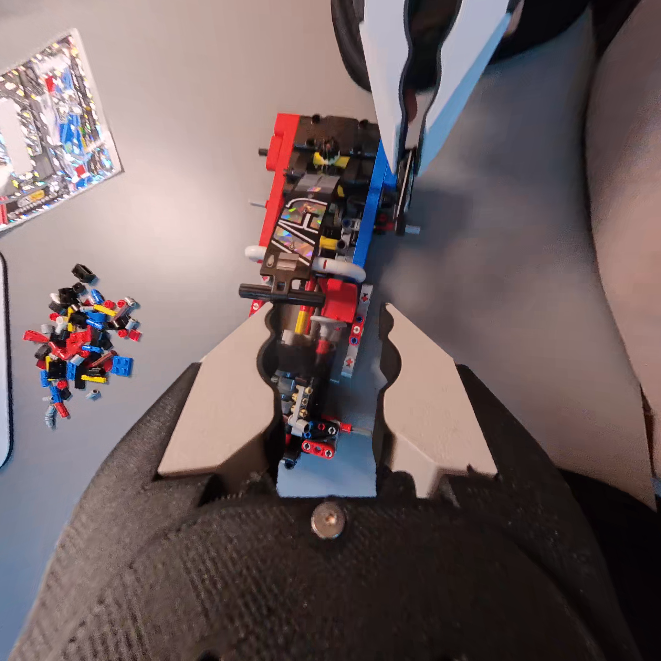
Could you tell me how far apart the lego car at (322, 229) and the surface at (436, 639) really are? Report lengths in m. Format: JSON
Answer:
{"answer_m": 0.140}
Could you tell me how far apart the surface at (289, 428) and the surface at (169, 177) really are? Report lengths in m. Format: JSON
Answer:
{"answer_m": 0.248}
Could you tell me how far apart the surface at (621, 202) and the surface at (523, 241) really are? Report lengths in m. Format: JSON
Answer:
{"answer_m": 0.052}
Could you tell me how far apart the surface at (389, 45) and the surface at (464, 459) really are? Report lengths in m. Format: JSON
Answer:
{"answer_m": 0.173}
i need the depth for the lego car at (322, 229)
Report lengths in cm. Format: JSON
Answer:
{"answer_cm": 14.0}
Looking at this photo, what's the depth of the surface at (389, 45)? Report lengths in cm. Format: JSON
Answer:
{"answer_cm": 12.8}
